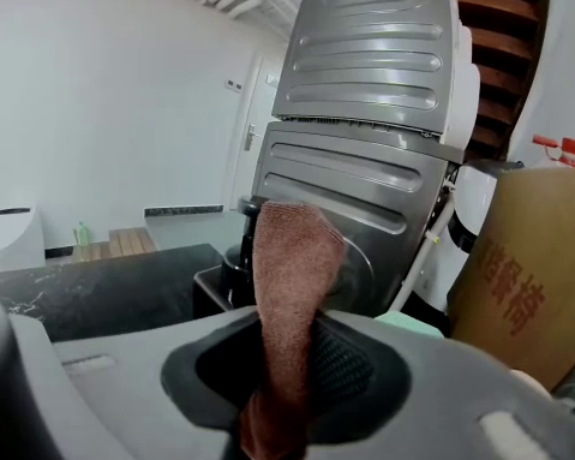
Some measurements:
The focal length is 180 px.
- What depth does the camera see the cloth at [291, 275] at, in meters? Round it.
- Approximately 0.09 m.
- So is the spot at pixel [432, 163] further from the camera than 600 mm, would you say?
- nope
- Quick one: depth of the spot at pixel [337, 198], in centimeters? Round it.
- 43 cm.
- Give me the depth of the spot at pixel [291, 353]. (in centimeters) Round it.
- 9 cm.
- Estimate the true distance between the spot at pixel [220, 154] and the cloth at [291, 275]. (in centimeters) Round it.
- Around 216 cm.
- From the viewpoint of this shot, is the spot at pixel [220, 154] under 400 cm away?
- yep
